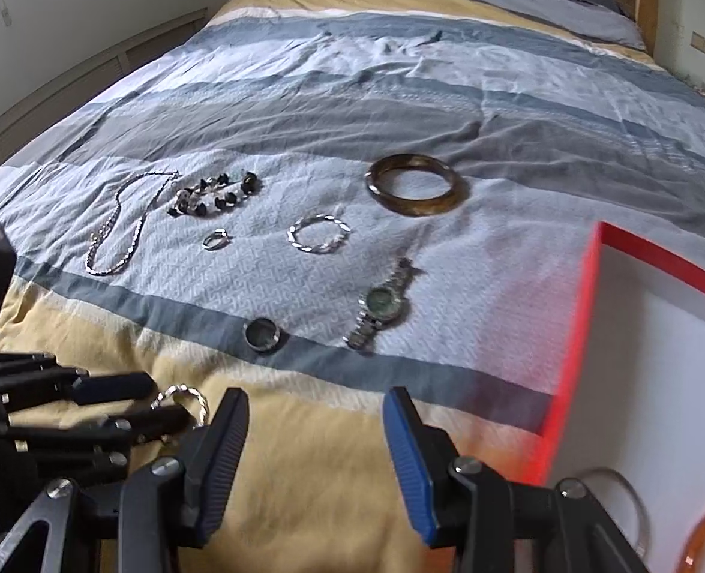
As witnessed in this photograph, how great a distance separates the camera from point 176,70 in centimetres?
69.4

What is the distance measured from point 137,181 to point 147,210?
0.245 ft

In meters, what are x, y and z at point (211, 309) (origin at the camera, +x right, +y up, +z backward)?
(-0.087, -0.014, -0.217)

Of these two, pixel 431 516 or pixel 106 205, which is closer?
pixel 431 516

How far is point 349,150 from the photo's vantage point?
0.328m

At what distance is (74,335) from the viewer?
0.691 feet

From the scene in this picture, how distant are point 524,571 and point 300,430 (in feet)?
0.403

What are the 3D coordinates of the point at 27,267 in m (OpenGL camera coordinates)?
(-0.333, 0.024, -0.270)

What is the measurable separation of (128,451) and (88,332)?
130 millimetres

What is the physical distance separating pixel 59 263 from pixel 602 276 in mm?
446

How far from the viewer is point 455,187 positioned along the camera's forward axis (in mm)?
281

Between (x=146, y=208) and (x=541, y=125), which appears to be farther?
(x=541, y=125)

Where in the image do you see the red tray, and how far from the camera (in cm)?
[577,339], 15.5 cm

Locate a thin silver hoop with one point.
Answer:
[621,496]

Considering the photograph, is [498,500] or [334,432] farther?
[334,432]

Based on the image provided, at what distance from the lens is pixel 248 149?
348mm

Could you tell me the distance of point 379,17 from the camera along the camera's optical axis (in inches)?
34.17

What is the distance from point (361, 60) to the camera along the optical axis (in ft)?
1.777

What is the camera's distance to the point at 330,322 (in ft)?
0.682
